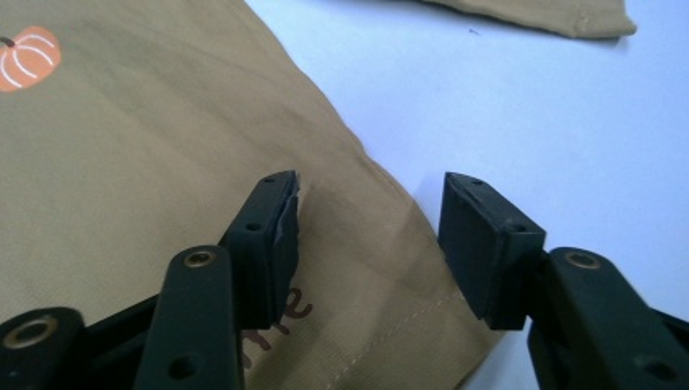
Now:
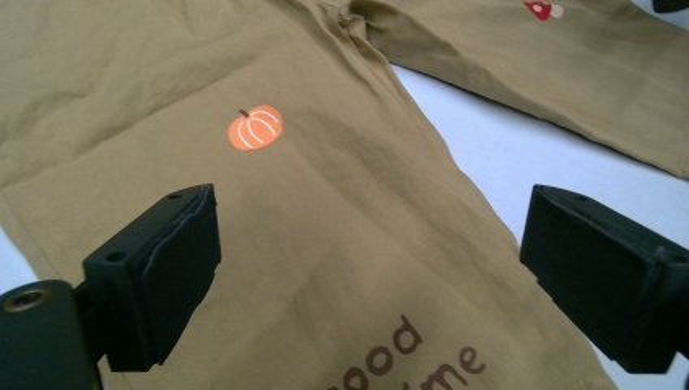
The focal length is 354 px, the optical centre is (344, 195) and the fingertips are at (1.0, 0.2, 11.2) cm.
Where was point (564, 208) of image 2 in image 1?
[458, 191]
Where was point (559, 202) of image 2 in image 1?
[457, 186]
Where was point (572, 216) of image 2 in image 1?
[461, 197]
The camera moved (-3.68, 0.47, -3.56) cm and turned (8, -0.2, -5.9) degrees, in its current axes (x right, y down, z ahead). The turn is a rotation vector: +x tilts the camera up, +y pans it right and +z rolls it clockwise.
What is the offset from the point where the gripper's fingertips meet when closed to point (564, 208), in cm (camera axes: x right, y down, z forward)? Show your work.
In image 1: (458, 191)
Lens distortion: small
Without the rotation = (458, 191) rotated by (-8, 0.2, 5.9) degrees = (458, 253)
Parallax in x = 458 - 564 = -106 px
Pixels from centre = 458 - 344 = 114 px
Depth = (focal length * move right - pixels from centre * move ahead) / parallax = (354 * (-3.68) - 114 * (-3.56)) / (-106) = (-1302.72 - (-405.84)) / (-106) = -896.88 / (-106) = 8.5 cm
Right of the camera = (x - centre x) * depth / focal length = (564 - 344) * 8.5 / 354 = 5.3 cm
Down from the camera = (y - centre y) * depth / focal length = (208 - 195) * 8.5 / 354 = 0.3 cm
From the fingertips = (right, down, depth) - fingertips = (5.3, 0.3, 8.5) - (1.0, 0.2, 11.2) = (4.3, 0.1, -2.7) cm
Would the fingertips close on that exact spot? maybe
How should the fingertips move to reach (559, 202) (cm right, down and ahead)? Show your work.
In image 1: (457, 186)
Lens distortion: small
Without the rotation = (457, 186) rotated by (-8, 0.2, 5.9) degrees = (457, 247)
Parallax in x = 457 - 559 = -102 px
Pixels from centre = 457 - 344 = 113 px
Depth = (focal length * move right - pixels from centre * move ahead) / parallax = (354 * (-3.68) - 113 * (-3.56)) / (-102) = (-1302.72 - (-402.28)) / (-102) = -900.44 / (-102) = 8.8 cm
Right of the camera = (x - centre x) * depth / focal length = (559 - 344) * 8.8 / 354 = 5.3 cm
Down from the camera = (y - centre y) * depth / focal length = (202 - 195) * 8.8 / 354 = 0.2 cm
From the fingertips = (right, down, depth) - fingertips = (5.3, 0.2, 8.8) - (1.0, 0.2, 11.2) = (4.3, 0.0, -2.4) cm
Would the fingertips close on that exact spot? maybe
